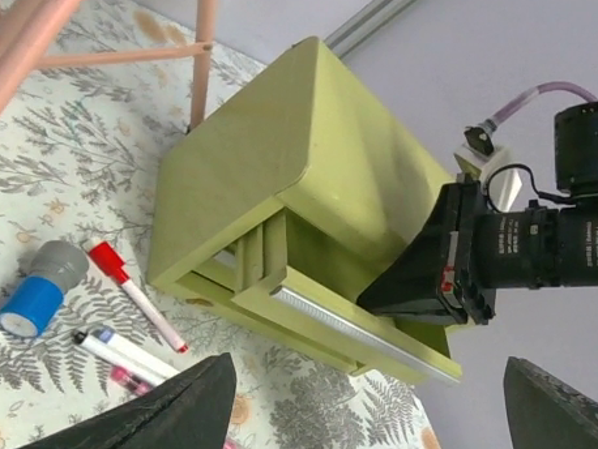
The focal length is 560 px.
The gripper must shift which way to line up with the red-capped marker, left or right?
left
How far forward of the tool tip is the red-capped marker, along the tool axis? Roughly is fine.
roughly 211 mm
